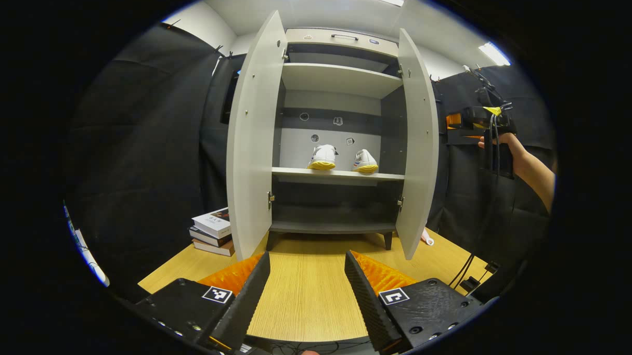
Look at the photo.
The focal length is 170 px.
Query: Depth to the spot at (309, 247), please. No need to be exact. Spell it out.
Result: five hundred sixty-six millimetres
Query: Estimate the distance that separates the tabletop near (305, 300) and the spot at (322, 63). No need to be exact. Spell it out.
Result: nine hundred ninety-seven millimetres
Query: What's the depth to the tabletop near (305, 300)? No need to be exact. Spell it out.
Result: two hundred ninety-nine millimetres
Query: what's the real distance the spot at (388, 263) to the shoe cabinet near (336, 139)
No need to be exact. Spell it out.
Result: six hundred six millimetres
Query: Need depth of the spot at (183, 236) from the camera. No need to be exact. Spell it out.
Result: six hundred twenty-nine millimetres
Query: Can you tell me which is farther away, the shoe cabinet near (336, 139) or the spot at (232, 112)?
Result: the shoe cabinet near (336, 139)
